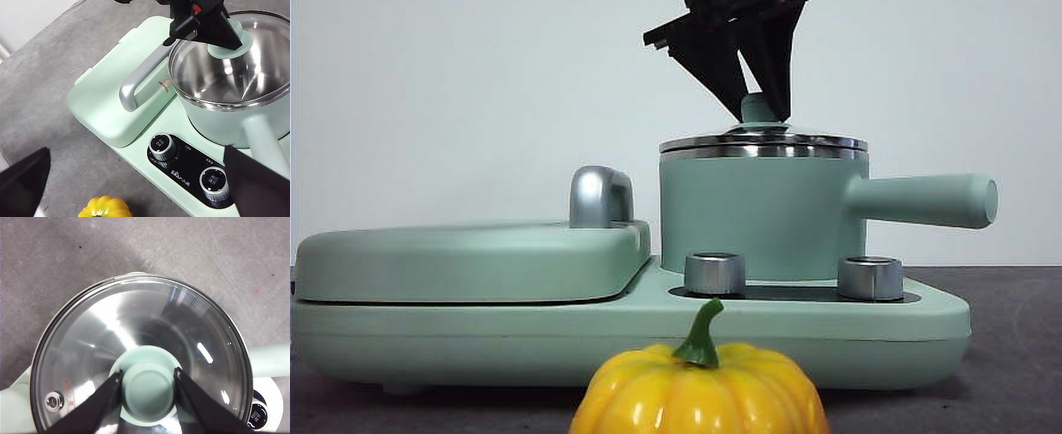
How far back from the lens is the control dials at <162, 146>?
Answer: 0.365 m.
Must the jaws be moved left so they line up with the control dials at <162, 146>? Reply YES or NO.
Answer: NO.
